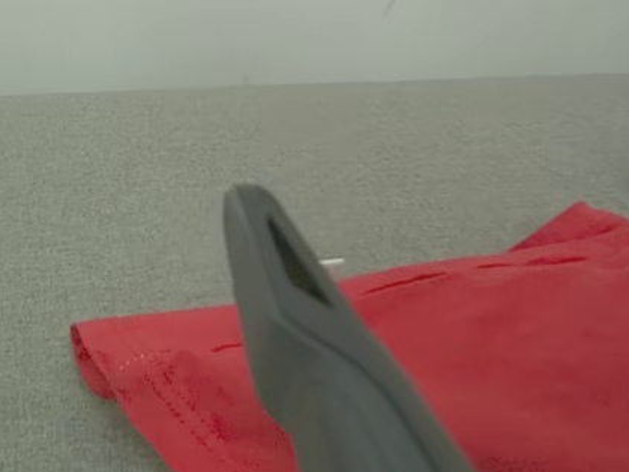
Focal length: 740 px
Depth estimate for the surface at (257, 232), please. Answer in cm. approx. 9.7 cm
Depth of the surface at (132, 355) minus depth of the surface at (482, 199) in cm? approx. -15.3 cm
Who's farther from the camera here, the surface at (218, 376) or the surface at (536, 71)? the surface at (536, 71)
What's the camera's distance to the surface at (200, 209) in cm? approx. 33.6 cm
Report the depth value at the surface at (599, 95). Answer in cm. approx. 51.4 cm
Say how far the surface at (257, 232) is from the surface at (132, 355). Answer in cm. approx. 14.4 cm
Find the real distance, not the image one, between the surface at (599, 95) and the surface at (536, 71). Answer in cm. approx. 19.9 cm
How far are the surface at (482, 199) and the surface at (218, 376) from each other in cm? approx. 19.5 cm
